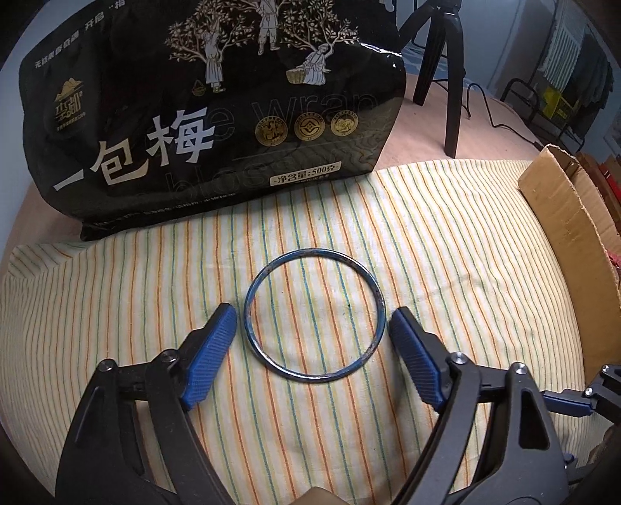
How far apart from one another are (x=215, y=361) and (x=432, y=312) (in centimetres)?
11.1

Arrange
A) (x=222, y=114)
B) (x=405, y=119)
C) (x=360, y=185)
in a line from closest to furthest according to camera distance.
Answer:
(x=222, y=114)
(x=360, y=185)
(x=405, y=119)

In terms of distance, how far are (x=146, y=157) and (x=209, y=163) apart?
3.7cm

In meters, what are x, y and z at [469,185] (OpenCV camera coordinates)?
(0.140, -0.053, 0.174)

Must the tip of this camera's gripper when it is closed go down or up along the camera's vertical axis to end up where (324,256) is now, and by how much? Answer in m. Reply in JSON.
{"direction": "up", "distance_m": 0.028}

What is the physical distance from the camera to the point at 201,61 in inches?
3.13

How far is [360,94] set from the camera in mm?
109

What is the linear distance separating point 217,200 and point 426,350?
0.133 metres

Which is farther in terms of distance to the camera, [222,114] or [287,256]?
[287,256]

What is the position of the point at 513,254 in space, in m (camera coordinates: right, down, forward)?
(0.163, 0.007, 0.141)

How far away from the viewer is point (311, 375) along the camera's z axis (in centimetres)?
9.9

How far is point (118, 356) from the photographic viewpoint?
0.087 meters

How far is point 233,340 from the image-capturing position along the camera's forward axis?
4.09 inches

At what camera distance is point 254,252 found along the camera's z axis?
0.420 feet

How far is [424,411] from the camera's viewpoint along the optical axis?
89 mm

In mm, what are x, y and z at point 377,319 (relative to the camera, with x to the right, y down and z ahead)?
(34, 38, 115)

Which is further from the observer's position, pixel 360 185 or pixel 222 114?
pixel 360 185

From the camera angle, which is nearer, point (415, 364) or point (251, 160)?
point (415, 364)

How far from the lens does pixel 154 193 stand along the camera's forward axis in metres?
0.113

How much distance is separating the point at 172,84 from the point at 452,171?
0.708ft

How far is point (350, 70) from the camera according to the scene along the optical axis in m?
0.100

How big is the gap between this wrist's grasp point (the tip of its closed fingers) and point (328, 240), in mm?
39

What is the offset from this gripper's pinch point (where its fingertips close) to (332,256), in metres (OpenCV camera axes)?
(0.012, -0.028, 0.000)

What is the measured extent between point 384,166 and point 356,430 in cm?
17.8

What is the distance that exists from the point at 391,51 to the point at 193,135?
118 mm

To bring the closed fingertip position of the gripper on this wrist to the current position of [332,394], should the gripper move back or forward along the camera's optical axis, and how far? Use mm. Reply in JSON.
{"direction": "back", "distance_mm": 36}

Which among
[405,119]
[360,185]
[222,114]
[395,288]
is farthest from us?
[405,119]
